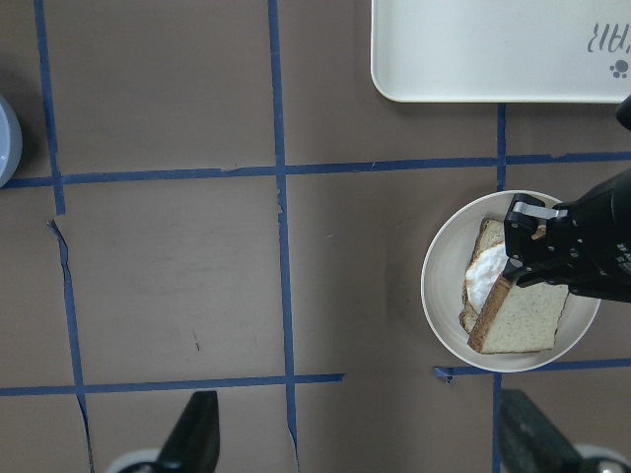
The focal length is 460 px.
Quick one, camera's view: which side of the bread at (x=491, y=229) is closer to the gripper, left or right? -> Left
If air were blown at the bread at (x=491, y=229) from the outside inward toward the photo's middle, which way would the bread at (x=491, y=229) be pushed, right or left? -> Left
Is a small leftward camera yaw a good way to centre the plate at (x=450, y=250)? -> No
